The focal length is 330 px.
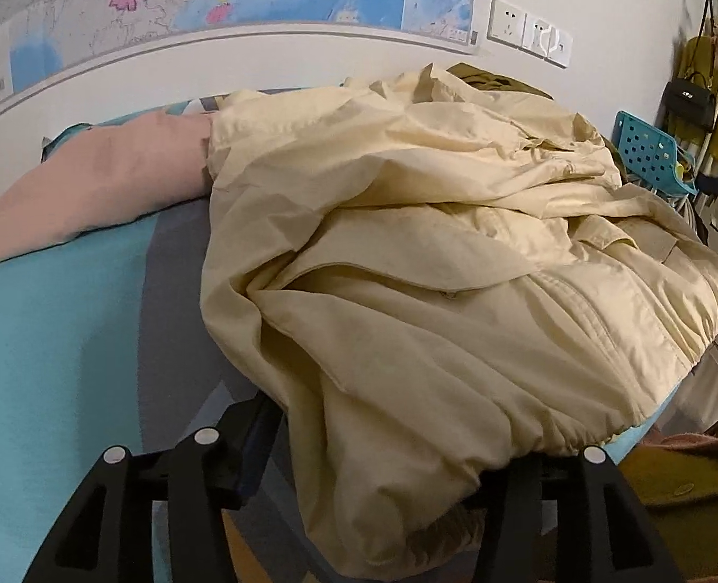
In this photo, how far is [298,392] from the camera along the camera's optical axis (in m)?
0.092

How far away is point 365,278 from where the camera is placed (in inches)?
4.70

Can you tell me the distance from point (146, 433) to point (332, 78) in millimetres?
534

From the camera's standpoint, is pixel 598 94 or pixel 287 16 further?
pixel 598 94

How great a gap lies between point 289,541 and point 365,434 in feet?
0.203

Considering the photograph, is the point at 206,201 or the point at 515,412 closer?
the point at 515,412

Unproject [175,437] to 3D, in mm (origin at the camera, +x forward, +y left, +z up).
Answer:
(115, 79, -63)

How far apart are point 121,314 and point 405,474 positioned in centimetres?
18.1

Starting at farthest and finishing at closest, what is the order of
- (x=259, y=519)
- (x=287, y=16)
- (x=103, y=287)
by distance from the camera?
(x=287, y=16) > (x=103, y=287) > (x=259, y=519)

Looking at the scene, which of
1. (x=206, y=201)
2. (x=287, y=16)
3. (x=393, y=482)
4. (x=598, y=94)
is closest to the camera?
(x=393, y=482)

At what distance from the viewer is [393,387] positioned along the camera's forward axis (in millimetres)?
79

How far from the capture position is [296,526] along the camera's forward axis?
95 mm

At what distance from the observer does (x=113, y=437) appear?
0.354 feet

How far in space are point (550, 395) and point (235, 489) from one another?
0.087 meters

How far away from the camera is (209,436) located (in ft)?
0.243

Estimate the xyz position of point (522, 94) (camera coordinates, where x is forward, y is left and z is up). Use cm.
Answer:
(38.0, -24.7, 29.4)

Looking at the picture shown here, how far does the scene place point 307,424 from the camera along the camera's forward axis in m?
0.089

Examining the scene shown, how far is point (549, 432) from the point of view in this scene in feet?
0.224

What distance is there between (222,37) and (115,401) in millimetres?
500

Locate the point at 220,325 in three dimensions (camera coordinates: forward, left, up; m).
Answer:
(0.103, 0.047, -0.011)

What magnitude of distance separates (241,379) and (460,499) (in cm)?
11.0

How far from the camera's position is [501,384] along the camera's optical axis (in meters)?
0.077
